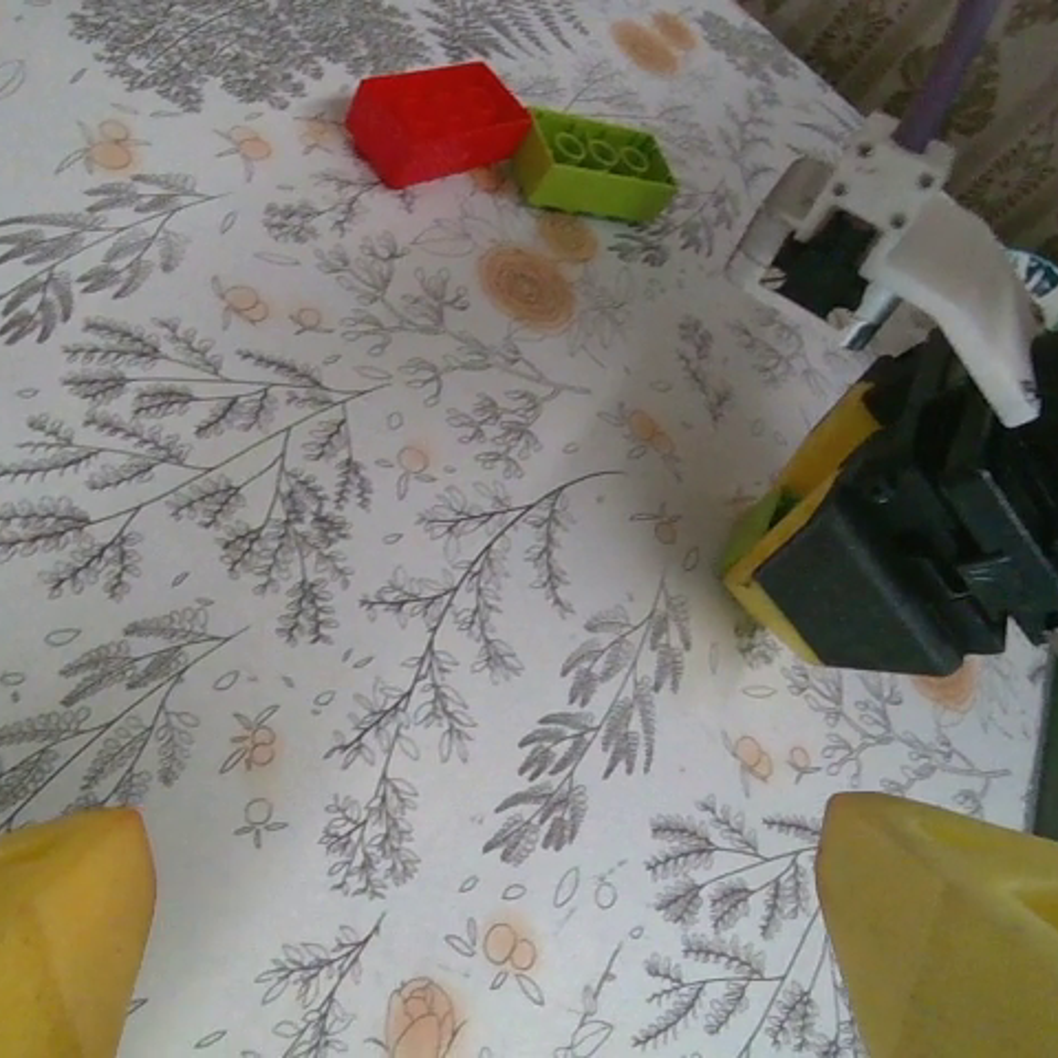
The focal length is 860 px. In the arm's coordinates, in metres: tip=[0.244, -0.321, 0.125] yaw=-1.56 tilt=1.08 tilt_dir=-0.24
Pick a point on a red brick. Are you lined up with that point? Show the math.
Red brick: pixel (437, 122)
Spot straight below the gripper: (265, 955)
Offset right in the picture ≈ 0.021 m
Offset up in the picture ≈ 0.258 m
Picture right, in the arm's axes = (cos(yaw), sin(yaw)) = (cos(-1.56), sin(-1.56)) = (0.011, -1.000)
Picture up, in the arm's axes = (-sin(yaw), cos(yaw)) = (1.000, 0.011)
Move = offset right × picture right + offset up × picture up = 0.021 × (0.011, -1.000) + 0.258 × (1.000, 0.011) = (0.258, -0.018) m
Target = tip + move = (0.244, -0.321) + (0.258, -0.018) = (0.502, -0.339) m
Distance to move = √(0.258² + (-0.018)²) = 0.259 m
Lined up (within 0.02 m)? 0.259 ≥ 0.02, so no
